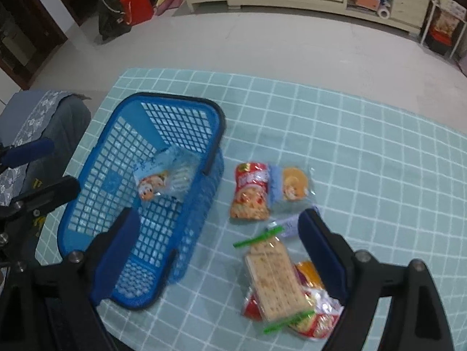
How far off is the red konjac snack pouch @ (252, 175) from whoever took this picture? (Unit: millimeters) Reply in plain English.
The range from the camera to the red konjac snack pouch @ (252, 175) is 336 millimeters.
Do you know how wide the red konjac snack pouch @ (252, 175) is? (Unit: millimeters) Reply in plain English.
The true width of the red konjac snack pouch @ (252, 175) is 50 millimeters.
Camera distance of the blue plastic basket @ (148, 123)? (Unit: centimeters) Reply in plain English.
The depth of the blue plastic basket @ (148, 123) is 35 centimeters.
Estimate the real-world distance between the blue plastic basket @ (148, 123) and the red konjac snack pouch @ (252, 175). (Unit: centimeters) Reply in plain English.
Going straight from the blue plastic basket @ (148, 123) to the red konjac snack pouch @ (252, 175) covers 19 centimeters.
